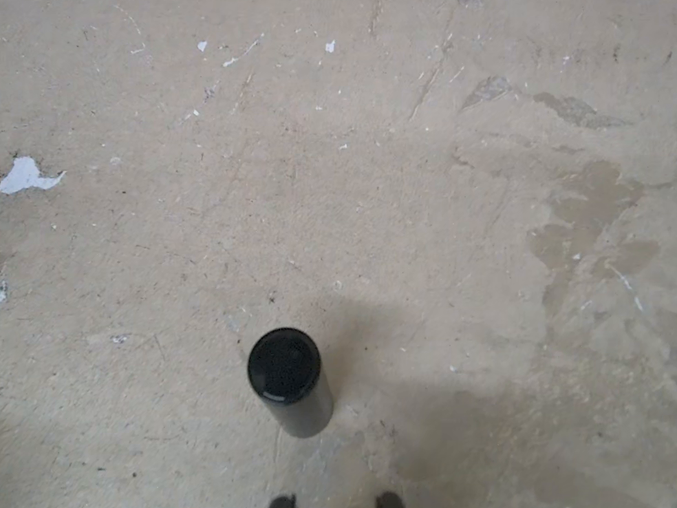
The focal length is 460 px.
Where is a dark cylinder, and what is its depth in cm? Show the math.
Pixel: (287, 381)
Edge pixels: (256, 393), (322, 374)
Apparent span = sqrt((322 - 256)**2 + (393 - 374)**2) = 69 px
Real span ~ 1.8 cm
Distance from the camera = focal length * real span / apparent span = 460 * 1.8 / 69 = 12.0 cm
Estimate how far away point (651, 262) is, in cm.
17.9
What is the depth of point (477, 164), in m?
0.207
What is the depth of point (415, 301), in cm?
17.9
